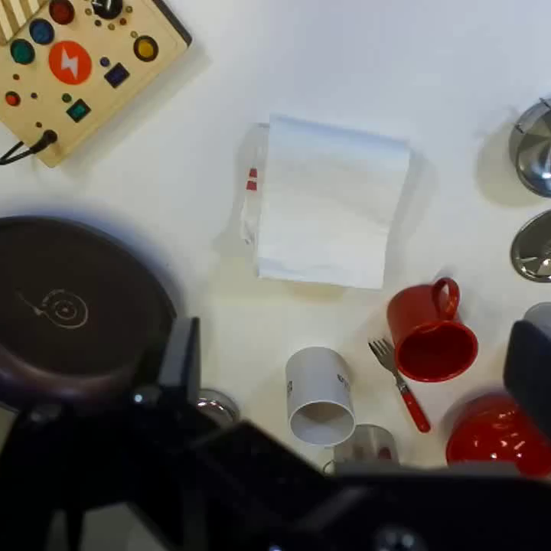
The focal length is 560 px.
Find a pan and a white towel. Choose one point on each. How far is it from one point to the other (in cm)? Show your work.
Pan: pixel (46, 308), depth ≈ 72.1 cm
White towel: pixel (334, 174), depth ≈ 58.0 cm
Offset in the image plane ≈ 37.7 cm
Depth offset = 72.1 − 58.0 = 14.1 cm
Straight-line distance = √(offset in the image plane² + depth offset²) = √(37.7² + 14.1²) = 40.3 cm
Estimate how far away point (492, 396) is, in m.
0.771
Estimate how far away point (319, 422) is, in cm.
73.8
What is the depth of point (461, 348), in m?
0.655
